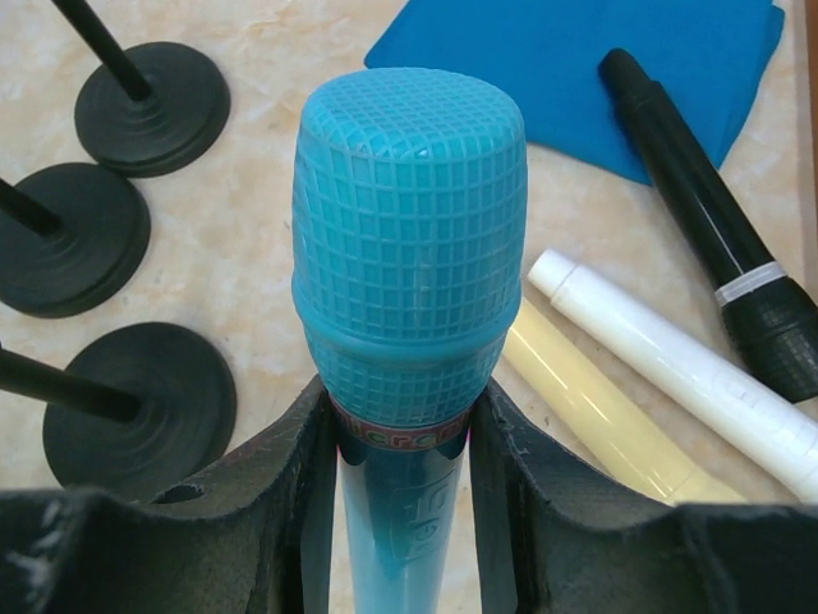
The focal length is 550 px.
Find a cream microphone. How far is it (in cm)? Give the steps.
Position in the image: (644, 461)
Edges: (589, 449), (632, 402)
Size in the image = √((632 - 589)² + (449 - 402)²) = 64 px
Real size ≈ 3.3 cm
Depth = focal length · real size / size in the image = 550 · 3.3 / 64 = 28.4 cm
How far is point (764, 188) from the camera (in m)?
0.35
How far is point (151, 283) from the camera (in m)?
0.36
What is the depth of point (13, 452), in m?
0.33
